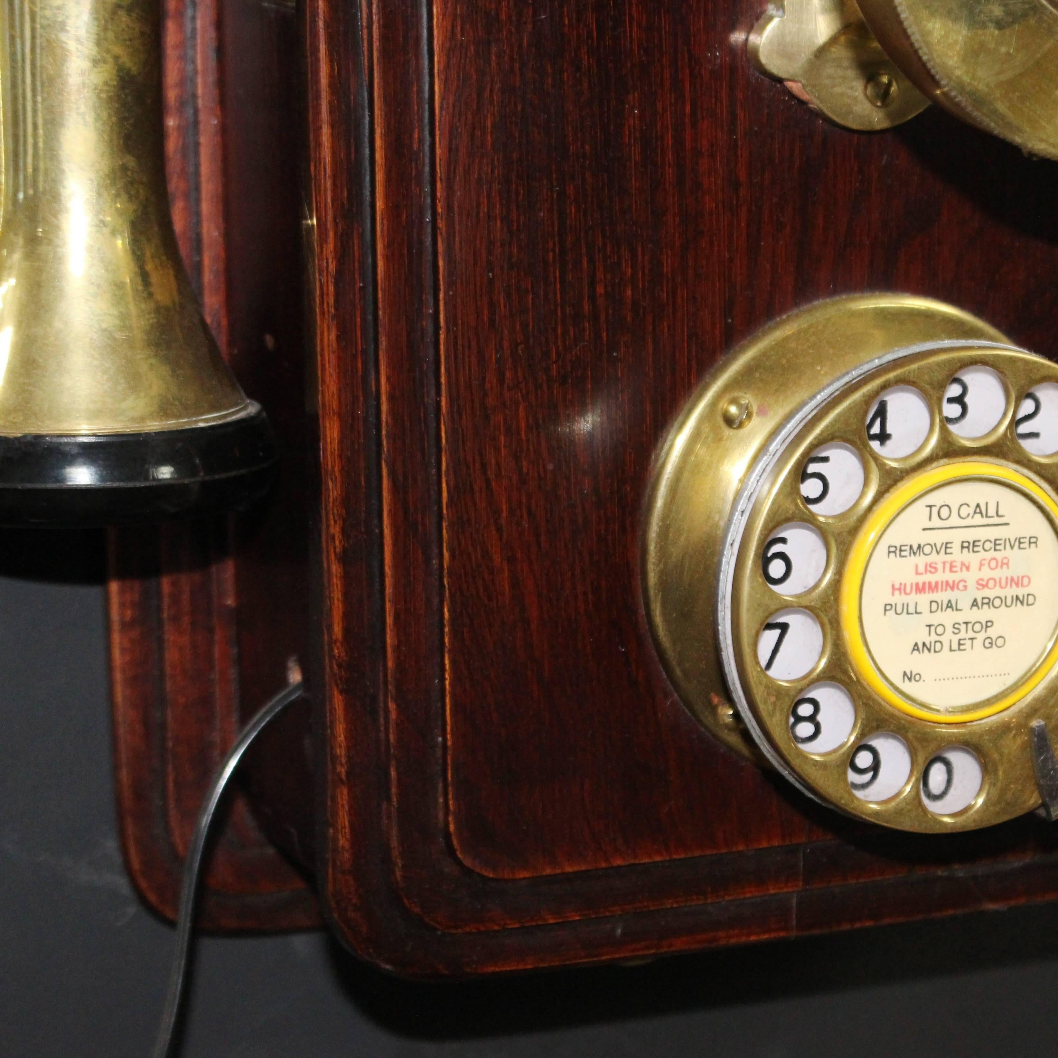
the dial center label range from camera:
14.4 inches
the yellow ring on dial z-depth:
14.0 inches
